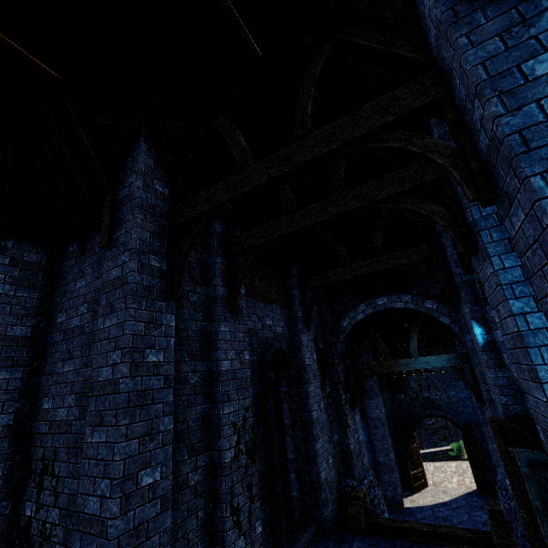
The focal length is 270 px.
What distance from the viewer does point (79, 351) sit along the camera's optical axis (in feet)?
15.8

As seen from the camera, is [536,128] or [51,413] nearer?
[536,128]

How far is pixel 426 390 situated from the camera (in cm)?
1697

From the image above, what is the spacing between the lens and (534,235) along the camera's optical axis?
2021 millimetres

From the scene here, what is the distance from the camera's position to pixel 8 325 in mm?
5211

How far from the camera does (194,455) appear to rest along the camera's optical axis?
450 cm

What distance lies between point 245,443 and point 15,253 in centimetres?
596

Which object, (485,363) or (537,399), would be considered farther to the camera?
(485,363)

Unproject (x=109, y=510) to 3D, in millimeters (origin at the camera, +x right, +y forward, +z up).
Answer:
(-1876, 3119, -2695)

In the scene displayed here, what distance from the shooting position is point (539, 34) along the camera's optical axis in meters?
2.08

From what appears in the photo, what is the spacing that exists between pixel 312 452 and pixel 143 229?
7.21 m

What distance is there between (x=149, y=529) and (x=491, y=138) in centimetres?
550

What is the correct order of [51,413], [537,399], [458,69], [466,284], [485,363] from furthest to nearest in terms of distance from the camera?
[466,284] > [485,363] > [51,413] > [537,399] > [458,69]

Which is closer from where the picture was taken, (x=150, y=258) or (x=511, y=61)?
(x=511, y=61)

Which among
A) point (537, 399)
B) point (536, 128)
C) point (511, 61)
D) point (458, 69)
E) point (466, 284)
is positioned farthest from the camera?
point (466, 284)

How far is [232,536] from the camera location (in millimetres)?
4375

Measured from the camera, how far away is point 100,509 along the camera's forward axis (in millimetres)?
3191

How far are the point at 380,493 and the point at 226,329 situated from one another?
9.78 metres

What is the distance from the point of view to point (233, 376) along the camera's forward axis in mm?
5383

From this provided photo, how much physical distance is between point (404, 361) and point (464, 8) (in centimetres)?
1042

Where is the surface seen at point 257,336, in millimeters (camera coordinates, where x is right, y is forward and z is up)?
(-426, 6984, -1582)

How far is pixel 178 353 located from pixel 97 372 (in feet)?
3.98

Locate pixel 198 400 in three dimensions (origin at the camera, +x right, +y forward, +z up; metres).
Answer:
(-1.34, 4.86, -2.24)
